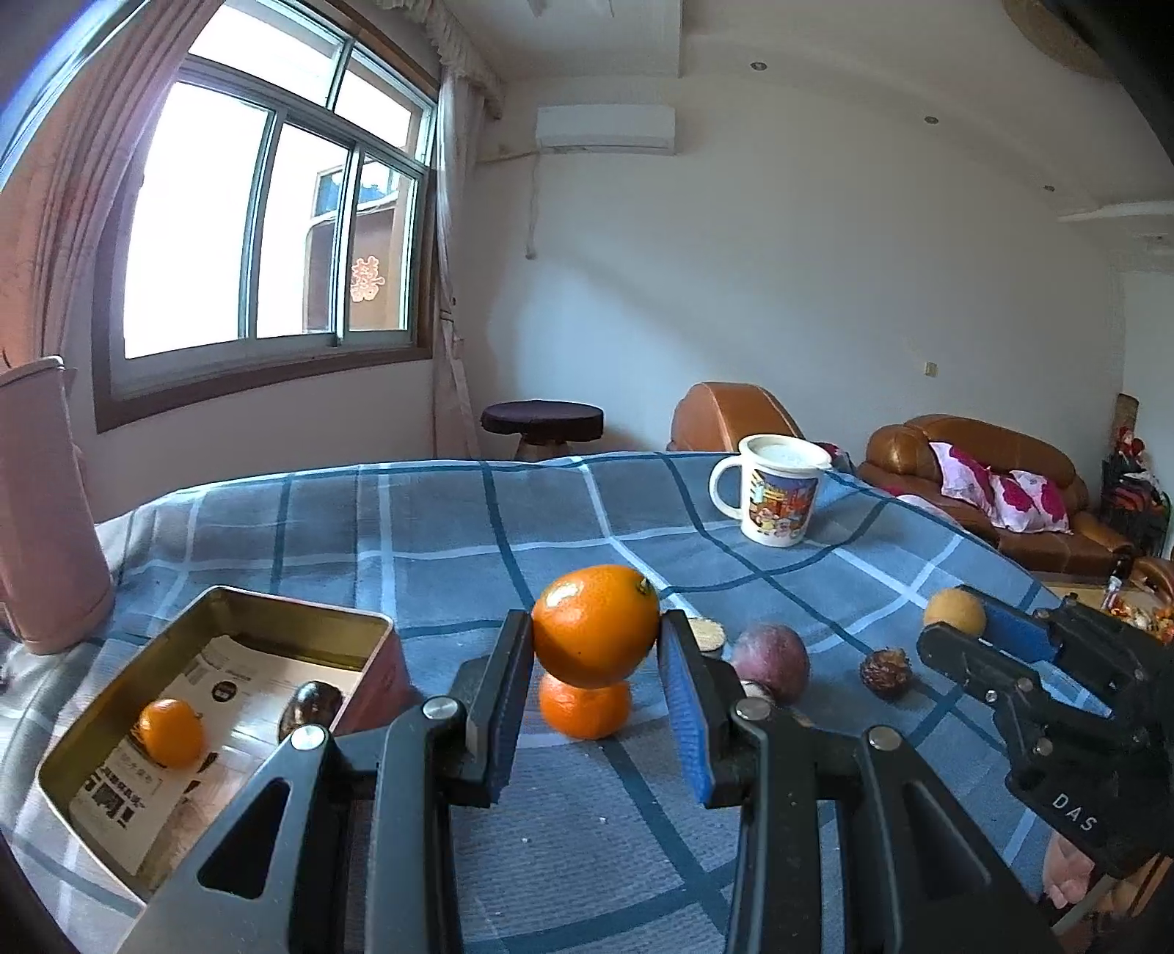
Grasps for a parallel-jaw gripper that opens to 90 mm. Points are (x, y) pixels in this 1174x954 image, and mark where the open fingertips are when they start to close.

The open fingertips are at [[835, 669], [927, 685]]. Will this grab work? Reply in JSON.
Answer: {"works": true}

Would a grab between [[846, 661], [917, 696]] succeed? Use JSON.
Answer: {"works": true}

